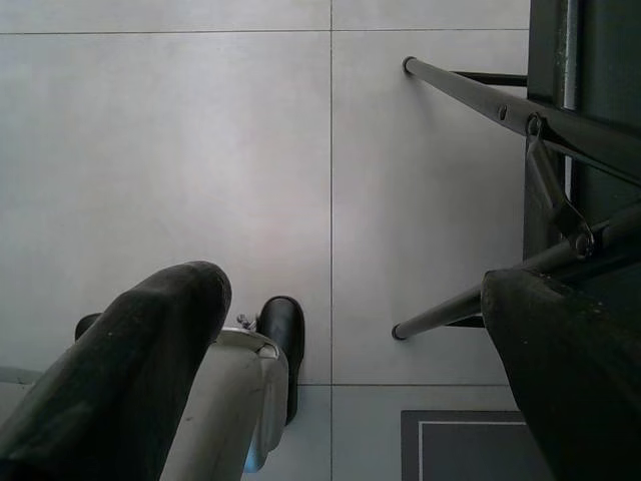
The surface at (x=206, y=190) from the surface at (x=117, y=244), distance? Report lengths in inches.
Answer:
6.6 in
Camera-to-surface at (x=57, y=230) range? Report lengths in inches.
Answer:
25.9 in
Tell me the distance from the viewpoint to the surface at (x=128, y=115). Report lengths in inches.
Answer:
26.2 in
Please estimate how far the surface at (x=367, y=36) lies from the surface at (x=57, y=230). Report lengths in inches.
Answer:
23.6 in
depth from camera for the surface at (x=206, y=190)
Report lengths in inches.
Answer:
25.9 in
What depth would a depth sensor at the camera report for the surface at (x=367, y=36)? Report lengths in inches.
Answer:
26.4 in
